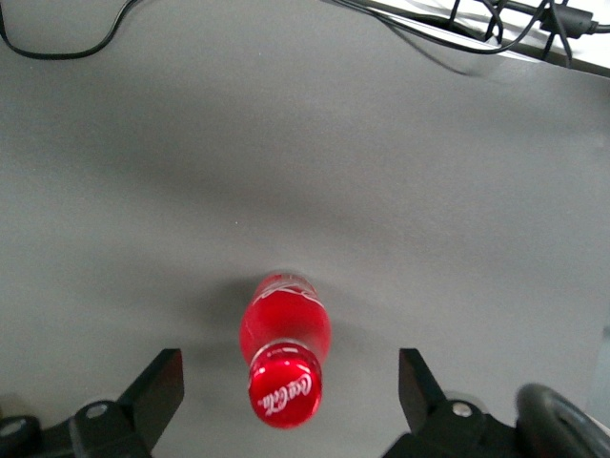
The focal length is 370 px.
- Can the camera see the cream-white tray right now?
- no
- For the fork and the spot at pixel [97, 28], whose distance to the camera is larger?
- I don't see a fork.
